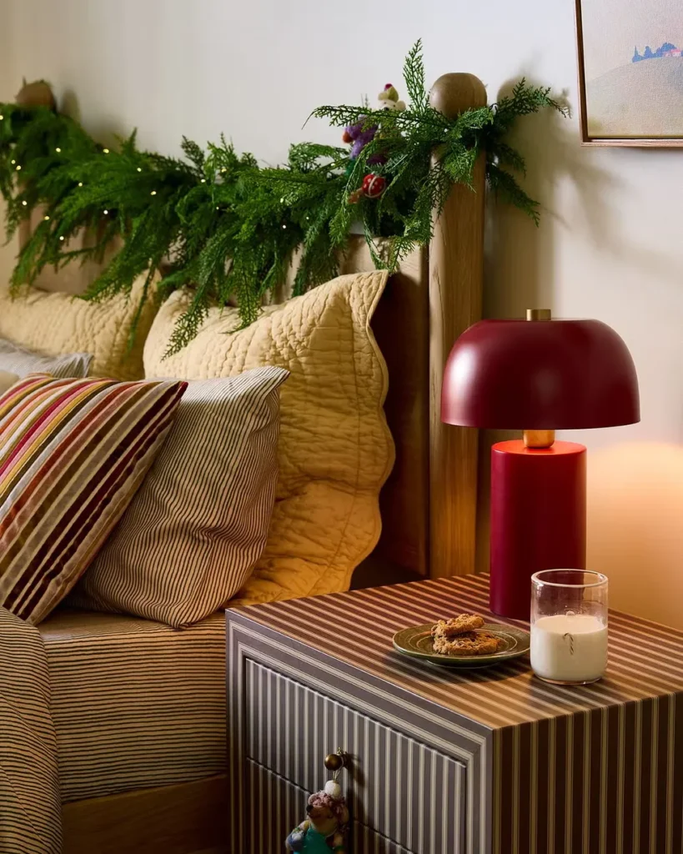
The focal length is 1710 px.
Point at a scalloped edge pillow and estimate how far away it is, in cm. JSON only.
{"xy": [308, 424], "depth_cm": 218.2}
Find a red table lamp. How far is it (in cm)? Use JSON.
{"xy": [539, 405], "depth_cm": 175.9}
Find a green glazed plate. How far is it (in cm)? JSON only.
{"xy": [424, 646], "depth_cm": 173.3}
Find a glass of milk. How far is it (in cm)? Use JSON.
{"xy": [569, 626], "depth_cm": 165.3}
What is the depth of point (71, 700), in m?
1.91
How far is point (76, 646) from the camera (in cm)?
193.6
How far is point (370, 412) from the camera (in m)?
2.19
